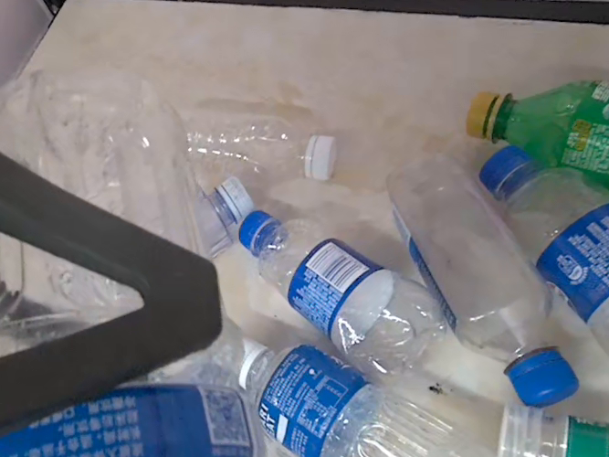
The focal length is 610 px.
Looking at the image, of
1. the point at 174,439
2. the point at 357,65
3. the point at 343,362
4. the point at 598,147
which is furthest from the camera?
the point at 357,65

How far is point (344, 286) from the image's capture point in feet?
1.359

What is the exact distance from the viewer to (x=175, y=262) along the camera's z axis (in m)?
0.119

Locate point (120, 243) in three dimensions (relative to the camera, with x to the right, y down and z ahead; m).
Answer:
(-0.035, 0.002, 0.113)

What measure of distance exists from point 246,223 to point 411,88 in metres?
0.177

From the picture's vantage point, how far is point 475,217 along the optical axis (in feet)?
1.400

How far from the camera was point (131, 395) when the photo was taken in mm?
108

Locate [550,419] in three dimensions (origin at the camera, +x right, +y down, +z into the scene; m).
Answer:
(0.125, 0.098, 0.374)

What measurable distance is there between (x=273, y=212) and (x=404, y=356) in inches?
6.66

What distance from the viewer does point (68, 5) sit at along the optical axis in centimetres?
72.6

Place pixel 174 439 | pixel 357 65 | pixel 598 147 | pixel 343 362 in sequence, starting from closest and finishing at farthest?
pixel 174 439 < pixel 343 362 < pixel 598 147 < pixel 357 65

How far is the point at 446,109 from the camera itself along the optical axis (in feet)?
1.759

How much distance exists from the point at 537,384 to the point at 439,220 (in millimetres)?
107

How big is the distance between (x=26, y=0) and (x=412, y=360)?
2.088 feet

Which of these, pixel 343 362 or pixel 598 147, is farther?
pixel 598 147

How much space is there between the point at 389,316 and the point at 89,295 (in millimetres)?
301

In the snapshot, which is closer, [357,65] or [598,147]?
[598,147]

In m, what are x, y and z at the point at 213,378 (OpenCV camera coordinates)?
(-0.019, 0.028, 0.121)

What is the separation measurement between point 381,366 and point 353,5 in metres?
0.356

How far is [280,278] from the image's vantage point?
0.454 metres

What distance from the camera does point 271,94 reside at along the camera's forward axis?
583 mm

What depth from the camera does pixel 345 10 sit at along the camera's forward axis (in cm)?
61.0

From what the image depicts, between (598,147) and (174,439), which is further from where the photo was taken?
(598,147)
